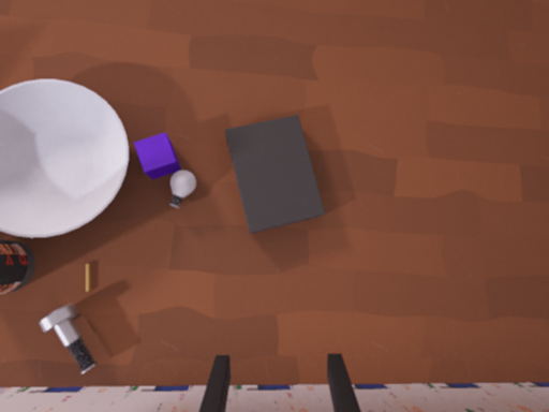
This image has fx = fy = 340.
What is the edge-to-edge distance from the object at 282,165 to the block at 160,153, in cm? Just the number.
6.8
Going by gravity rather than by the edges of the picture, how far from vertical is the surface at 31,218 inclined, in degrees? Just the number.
51
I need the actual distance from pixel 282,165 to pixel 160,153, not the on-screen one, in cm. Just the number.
15.2
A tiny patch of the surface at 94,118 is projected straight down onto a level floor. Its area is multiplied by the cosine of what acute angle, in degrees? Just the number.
38
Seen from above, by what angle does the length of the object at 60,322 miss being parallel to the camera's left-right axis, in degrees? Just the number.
56
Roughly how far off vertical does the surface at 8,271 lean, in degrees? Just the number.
0
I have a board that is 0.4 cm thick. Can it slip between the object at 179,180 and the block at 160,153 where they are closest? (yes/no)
yes
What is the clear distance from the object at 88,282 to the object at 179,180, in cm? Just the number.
12.0
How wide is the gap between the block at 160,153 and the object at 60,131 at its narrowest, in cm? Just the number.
0.8
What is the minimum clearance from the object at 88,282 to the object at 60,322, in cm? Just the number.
1.8
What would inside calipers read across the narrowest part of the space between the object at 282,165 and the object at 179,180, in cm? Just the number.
5.1
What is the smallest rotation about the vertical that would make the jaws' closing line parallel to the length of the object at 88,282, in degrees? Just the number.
87
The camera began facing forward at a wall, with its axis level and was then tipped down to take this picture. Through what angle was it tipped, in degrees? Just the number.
79
